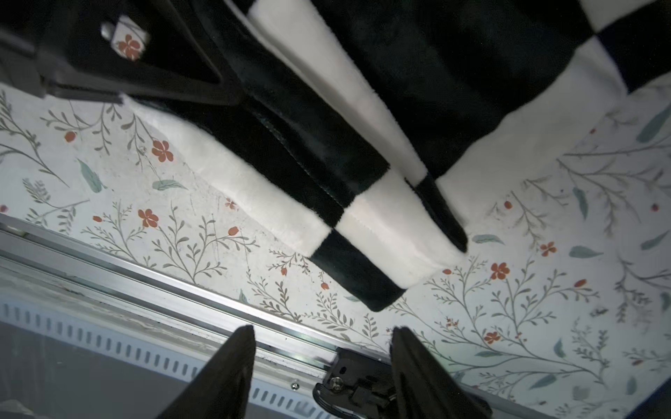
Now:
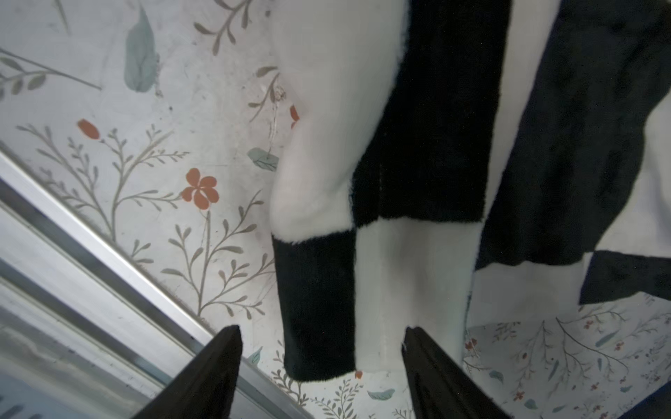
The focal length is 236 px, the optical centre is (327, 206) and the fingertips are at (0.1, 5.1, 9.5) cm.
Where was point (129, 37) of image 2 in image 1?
[82, 173]
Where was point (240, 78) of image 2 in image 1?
[124, 156]
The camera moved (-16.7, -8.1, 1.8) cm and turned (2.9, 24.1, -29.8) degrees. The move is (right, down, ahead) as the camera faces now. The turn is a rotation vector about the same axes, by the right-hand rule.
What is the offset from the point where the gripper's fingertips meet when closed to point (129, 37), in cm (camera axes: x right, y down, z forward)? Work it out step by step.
Match in image 1: (82, 173)
Lens distortion: small
Without the rotation = (82, 173) rotated by (-2.9, -24.1, 29.8) degrees = (-173, -94)
Parallax in x = -173 - 129 = -302 px
Pixels from centre = -173 - 327 = -500 px
Depth = (focal length * move right - pixels from centre * move ahead) / parallax = (236 * (-16.7) - (-500) * 1.8) / (-302) = (-3941.2 - (-900)) / (-302) = -3041.2 / (-302) = 10.1 cm
Right of the camera ≈ -8.5 cm
Down from the camera ≈ -6.8 cm
Offset = (right, down, depth) - fingertips = (-8.5, -6.8, 10.1) - (0.1, 5.1, 9.5) = (-8.6, -11.9, 0.6) cm
Between the fingers? no
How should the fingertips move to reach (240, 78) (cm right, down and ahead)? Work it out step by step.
Match in image 1: (124, 156)
Lens distortion: small
Without the rotation = (124, 156) rotated by (-2.9, -24.1, 29.8) degrees = (-44, -47)
Parallax in x = -44 - 240 = -284 px
Pixels from centre = -44 - 327 = -371 px
Depth = (focal length * move right - pixels from centre * move ahead) / parallax = (236 * (-16.7) - (-371) * 1.8) / (-284) = (-3941.2 - (-667.8)) / (-284) = -3273.4 / (-284) = 11.5 cm
Right of the camera ≈ -4.2 cm
Down from the camera ≈ -5.9 cm
Offset = (right, down, depth) - fingertips = (-4.2, -5.9, 11.5) - (0.1, 5.1, 9.5) = (-4.3, -11.0, 2.0) cm
Between the fingers? no
